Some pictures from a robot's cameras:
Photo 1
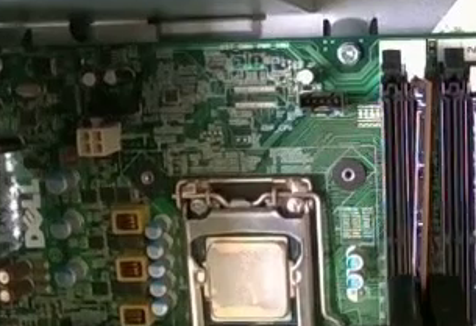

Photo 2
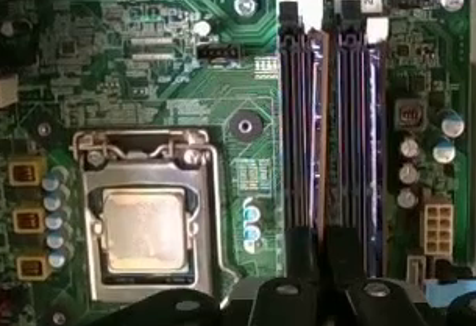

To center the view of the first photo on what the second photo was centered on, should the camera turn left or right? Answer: right
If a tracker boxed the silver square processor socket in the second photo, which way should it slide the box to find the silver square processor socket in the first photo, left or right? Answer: right
